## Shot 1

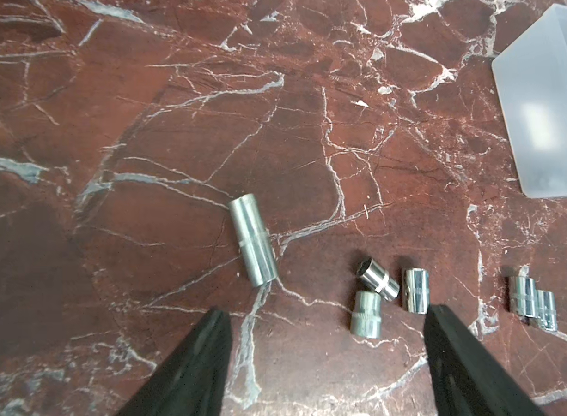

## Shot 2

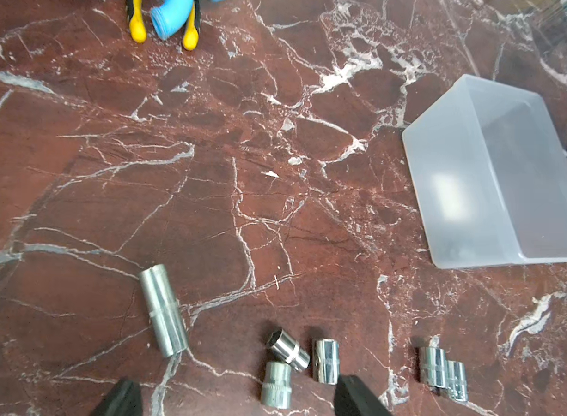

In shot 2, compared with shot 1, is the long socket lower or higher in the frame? lower
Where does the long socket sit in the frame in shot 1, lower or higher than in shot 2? higher
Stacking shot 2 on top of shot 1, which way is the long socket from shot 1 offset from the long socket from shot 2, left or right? right
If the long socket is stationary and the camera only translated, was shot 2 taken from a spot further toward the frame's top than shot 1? yes
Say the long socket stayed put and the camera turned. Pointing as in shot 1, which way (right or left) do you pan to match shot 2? right
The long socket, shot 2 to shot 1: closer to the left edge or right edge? right edge
